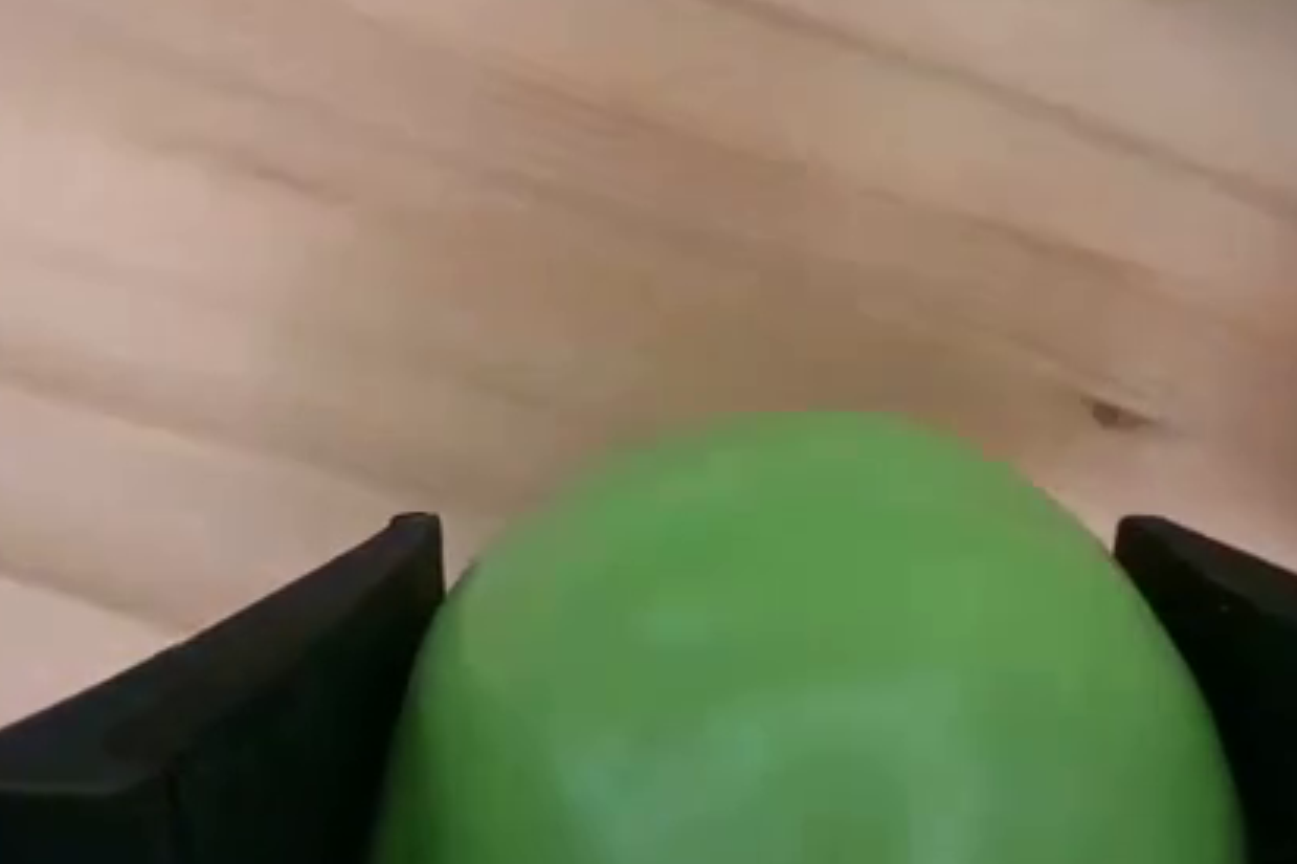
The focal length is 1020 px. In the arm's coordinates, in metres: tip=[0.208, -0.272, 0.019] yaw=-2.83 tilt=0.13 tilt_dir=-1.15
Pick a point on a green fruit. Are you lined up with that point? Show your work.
Green fruit: at (808, 714)
Spot straight below the gripper: (796, 554)
Offset right in the picture: about -0.002 m
Offset up in the picture: about 0.006 m (as if seen from straight overhead; perspective puts the point's pixel below the landing spot)
Picture right, in the arm's axes = (cos(yaw), sin(yaw)) = (cos(-2.83), sin(-2.83)) = (-0.952, -0.307)
Picture up, in the arm's axes = (-sin(yaw), cos(yaw)) = (0.307, -0.952)
Move = offset right * picture right + offset up * picture up = -0.002 * (-0.952, -0.307) + 0.006 * (0.307, -0.952) = (0.004, -0.005) m
Goal = tip + move = (0.208, -0.272) + (0.004, -0.005) = (0.212, -0.277) m
Length of the move = sqrt(0.004^2 + (-0.005)^2) = 0.006 m
Lined up (within 0.02 m)? 0.006 < 0.02, so yes
